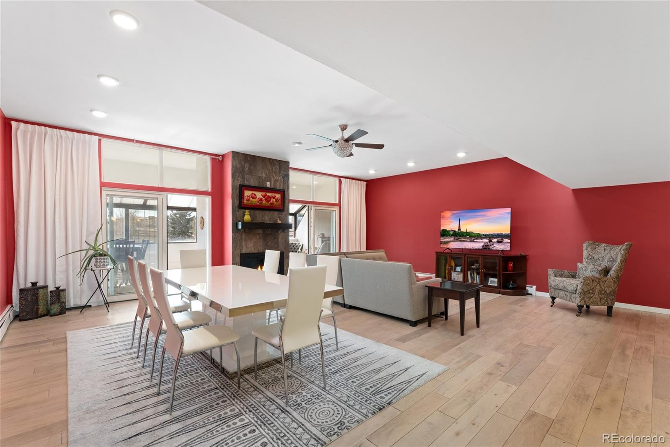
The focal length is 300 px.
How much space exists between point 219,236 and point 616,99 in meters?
6.05

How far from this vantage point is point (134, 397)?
7.25 feet

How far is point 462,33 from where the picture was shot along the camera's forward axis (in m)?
1.29

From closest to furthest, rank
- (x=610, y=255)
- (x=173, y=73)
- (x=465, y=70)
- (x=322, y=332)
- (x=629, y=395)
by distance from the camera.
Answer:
(x=465, y=70)
(x=629, y=395)
(x=173, y=73)
(x=322, y=332)
(x=610, y=255)

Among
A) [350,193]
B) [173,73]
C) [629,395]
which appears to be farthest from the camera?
[350,193]

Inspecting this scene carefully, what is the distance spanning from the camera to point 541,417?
1997 millimetres

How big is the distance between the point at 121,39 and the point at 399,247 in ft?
22.8

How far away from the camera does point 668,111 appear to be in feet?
6.63

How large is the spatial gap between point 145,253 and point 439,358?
5045 mm

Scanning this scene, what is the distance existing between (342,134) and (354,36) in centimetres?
307

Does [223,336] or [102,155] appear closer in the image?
[223,336]

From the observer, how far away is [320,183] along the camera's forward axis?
8.06 meters

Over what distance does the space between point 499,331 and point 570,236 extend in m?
3.14

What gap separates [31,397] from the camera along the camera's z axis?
7.28 ft

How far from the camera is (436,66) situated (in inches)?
61.2

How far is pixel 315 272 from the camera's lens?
223 centimetres

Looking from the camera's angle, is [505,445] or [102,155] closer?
[505,445]

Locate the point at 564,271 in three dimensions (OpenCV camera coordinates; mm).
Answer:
(3841, 802, 5016)

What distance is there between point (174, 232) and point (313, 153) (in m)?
3.05

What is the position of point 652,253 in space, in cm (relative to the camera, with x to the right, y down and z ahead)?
(502, 47, 475)

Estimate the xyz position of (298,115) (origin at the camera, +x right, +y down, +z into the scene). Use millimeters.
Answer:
(-482, -1429, 3990)

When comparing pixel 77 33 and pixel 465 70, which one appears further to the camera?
pixel 77 33

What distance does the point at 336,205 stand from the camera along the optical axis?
328 inches
